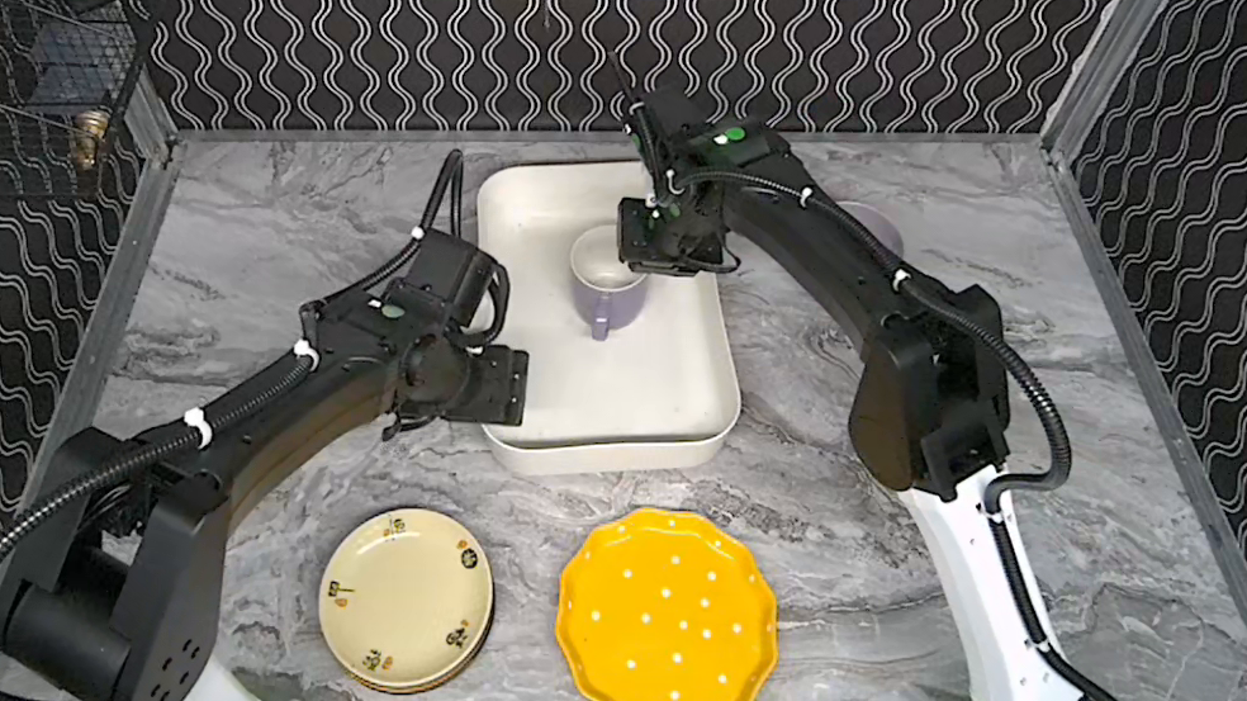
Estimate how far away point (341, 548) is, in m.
0.851
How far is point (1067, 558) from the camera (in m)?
0.886
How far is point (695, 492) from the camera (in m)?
0.927
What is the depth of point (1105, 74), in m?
1.149
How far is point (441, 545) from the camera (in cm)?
86.4
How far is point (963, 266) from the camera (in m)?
1.104
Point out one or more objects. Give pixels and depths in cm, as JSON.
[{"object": "yellow dotted scalloped plate", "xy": [676, 590], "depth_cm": 85.9}, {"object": "cream plate with characters", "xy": [401, 572], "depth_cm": 85.5}]
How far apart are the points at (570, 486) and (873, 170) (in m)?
0.572
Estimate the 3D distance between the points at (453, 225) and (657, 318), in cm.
32.2
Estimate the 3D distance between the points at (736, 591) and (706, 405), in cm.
19.6
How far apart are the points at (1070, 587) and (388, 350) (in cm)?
68.0
